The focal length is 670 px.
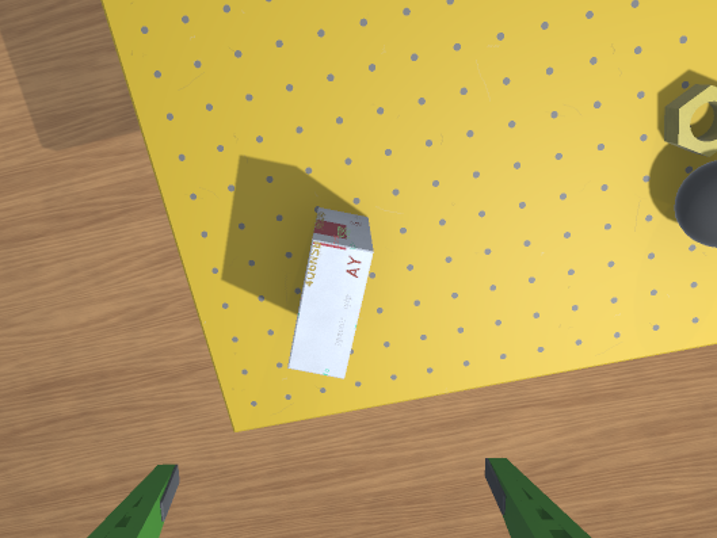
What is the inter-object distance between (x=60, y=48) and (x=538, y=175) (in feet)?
3.51

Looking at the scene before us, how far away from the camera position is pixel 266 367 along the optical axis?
50.6cm

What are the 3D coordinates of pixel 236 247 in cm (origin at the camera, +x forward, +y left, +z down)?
(47.8, 8.8, -1.6)

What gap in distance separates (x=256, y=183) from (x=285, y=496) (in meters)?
1.21

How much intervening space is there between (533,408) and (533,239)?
106.0cm

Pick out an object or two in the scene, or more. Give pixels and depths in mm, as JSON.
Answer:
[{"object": "box", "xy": [331, 293], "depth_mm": 391}]

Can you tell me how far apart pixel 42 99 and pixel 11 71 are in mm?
73

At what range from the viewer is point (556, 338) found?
0.50 m

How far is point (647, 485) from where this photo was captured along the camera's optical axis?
151.9 cm

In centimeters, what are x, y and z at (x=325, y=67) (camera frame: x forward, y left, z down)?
(44.5, 2.2, -13.2)

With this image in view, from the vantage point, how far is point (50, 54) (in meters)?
1.23

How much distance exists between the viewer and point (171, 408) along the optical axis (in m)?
1.44

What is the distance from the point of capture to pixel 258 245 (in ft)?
1.57

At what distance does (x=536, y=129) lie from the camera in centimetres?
45.9

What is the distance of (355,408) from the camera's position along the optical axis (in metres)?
0.52
